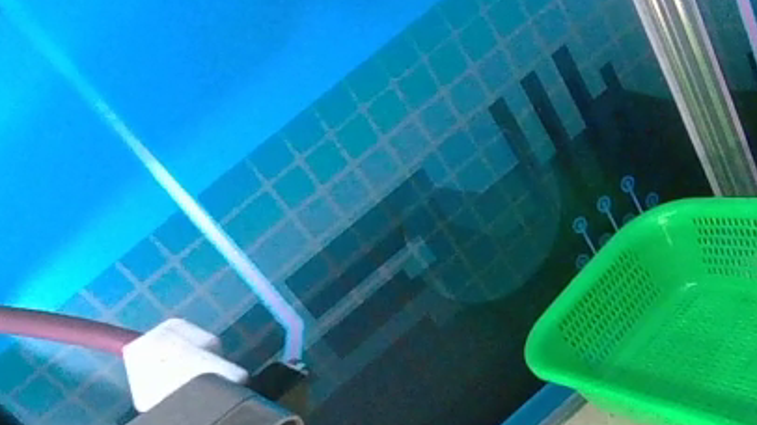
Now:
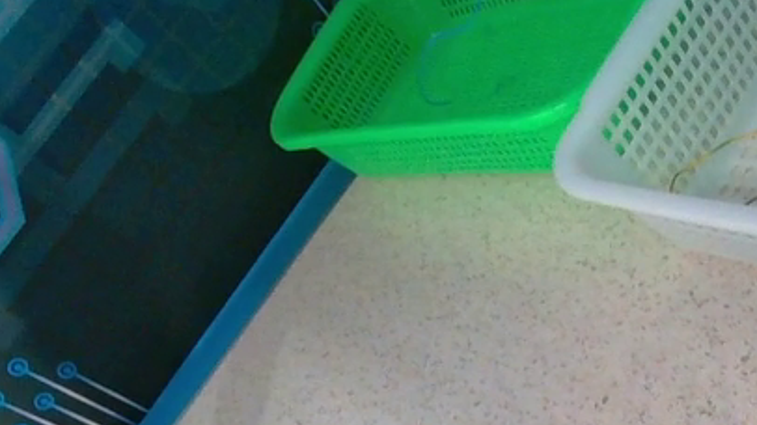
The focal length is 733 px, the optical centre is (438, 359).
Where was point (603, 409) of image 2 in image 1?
out of view
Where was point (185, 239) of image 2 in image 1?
[419, 421]
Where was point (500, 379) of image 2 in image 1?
out of view
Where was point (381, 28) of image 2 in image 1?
[640, 272]
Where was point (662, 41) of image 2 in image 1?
out of view
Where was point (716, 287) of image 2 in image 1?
out of view
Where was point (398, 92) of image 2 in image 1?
[642, 330]
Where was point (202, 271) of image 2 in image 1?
out of view
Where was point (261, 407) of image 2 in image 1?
out of view
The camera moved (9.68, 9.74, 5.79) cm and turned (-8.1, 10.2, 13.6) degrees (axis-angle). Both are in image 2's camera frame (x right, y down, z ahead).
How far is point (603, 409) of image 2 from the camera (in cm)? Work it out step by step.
Match in image 1: out of view, so can't triangulate
Estimated depth ≈ 45.2 cm
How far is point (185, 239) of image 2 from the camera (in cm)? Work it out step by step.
Match in image 1: (419, 421)
Lens distortion: small
Without the rotation = (419, 421) rotated by (8.1, -10.2, -13.6) degrees = (291, 337)
Disparity in x = 291 − 185 = 106 px
Pixels from centre = 291 − 438 = -147 px
Depth = (focal length × move right − pixels from centre × move ahead) / disparity = (733 × 9.68 − (-147) × 5.79) / 106 = (7095.44 − (-851.13)) / 106 = 7946.57 / 106 = 75.0 cm
